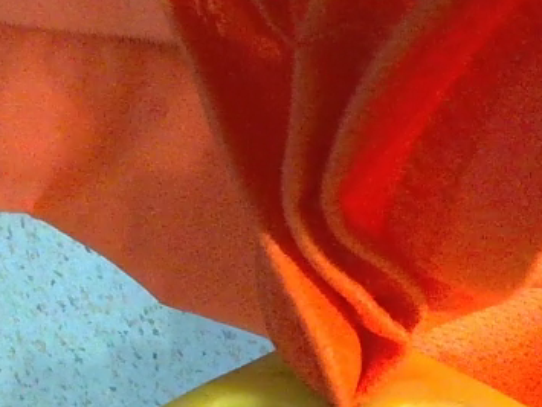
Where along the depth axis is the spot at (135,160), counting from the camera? 17.5 centimeters.
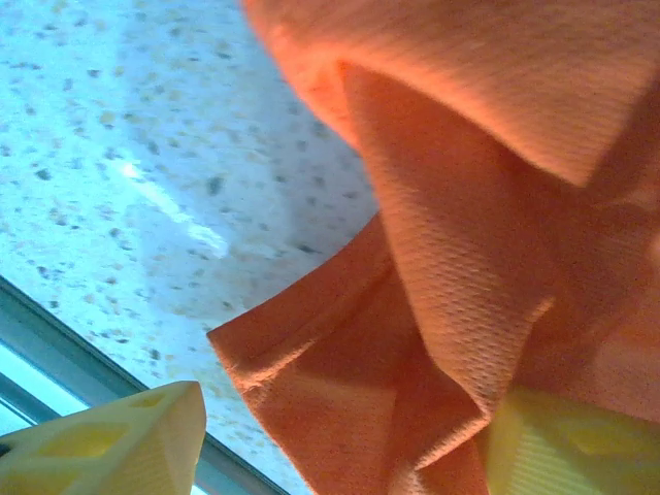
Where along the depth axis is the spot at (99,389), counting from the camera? 12.4 centimeters.
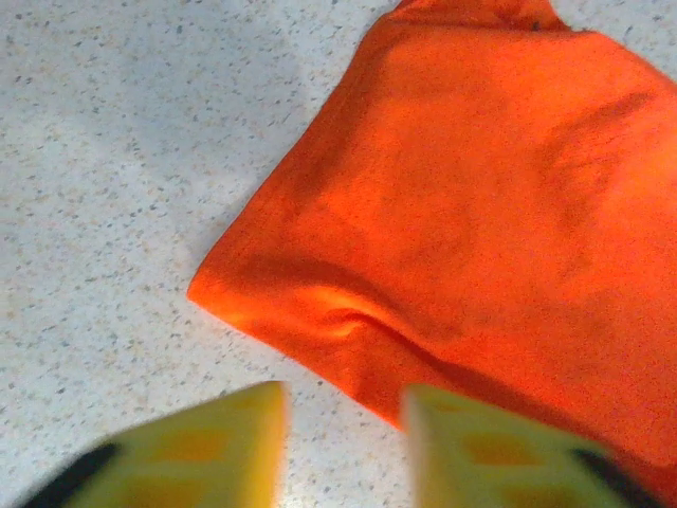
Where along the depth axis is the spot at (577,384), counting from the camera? 22.2 centimeters.
